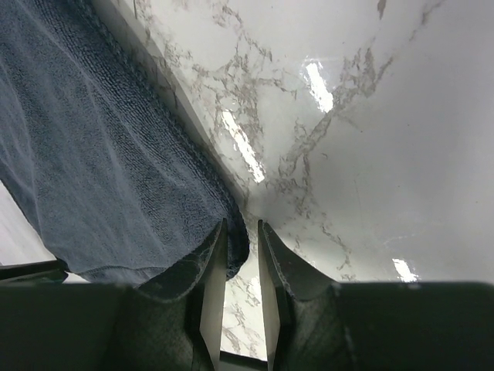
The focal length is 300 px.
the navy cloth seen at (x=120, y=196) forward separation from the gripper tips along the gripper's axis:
5 centimeters
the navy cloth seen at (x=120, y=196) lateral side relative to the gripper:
left
